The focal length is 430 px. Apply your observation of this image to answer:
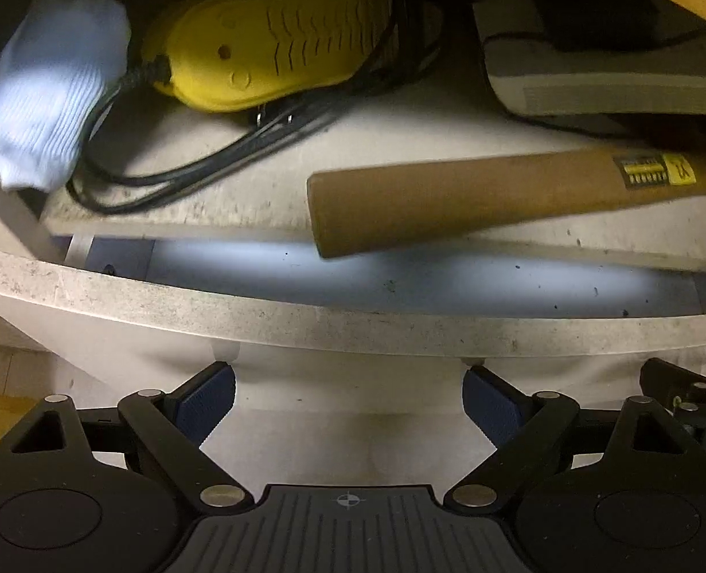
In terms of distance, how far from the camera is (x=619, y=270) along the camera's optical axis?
0.259 metres

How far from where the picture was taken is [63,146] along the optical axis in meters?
0.119

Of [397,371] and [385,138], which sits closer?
[397,371]

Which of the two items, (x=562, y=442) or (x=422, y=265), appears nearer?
(x=562, y=442)

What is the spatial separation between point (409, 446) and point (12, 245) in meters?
0.209

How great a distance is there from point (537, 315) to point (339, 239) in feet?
0.524

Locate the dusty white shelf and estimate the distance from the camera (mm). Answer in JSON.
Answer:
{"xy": [408, 137], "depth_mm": 180}

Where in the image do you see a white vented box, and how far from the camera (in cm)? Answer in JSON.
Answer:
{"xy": [614, 82], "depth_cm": 15.5}

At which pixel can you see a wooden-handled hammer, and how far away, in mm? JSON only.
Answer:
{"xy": [511, 197], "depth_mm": 148}

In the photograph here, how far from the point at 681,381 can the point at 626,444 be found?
0.087 metres

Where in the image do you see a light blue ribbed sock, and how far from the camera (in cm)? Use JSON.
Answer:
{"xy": [52, 91], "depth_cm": 10.7}

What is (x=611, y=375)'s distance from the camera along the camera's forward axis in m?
0.157

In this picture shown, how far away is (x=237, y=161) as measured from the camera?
166 millimetres

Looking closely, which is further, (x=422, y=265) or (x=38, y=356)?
(x=38, y=356)

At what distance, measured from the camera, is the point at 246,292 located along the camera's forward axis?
0.233 meters

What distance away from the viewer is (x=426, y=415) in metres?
0.208

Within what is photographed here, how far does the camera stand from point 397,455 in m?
0.202

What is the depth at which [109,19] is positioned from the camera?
0.108 m

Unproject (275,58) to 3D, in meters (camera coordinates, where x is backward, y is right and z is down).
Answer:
(-0.139, -0.029, -0.084)

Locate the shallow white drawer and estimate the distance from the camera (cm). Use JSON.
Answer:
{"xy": [350, 329], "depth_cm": 12.9}

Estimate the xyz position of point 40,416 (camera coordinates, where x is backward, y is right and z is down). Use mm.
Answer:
(-74, -71, 30)

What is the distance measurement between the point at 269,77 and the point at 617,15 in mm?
154
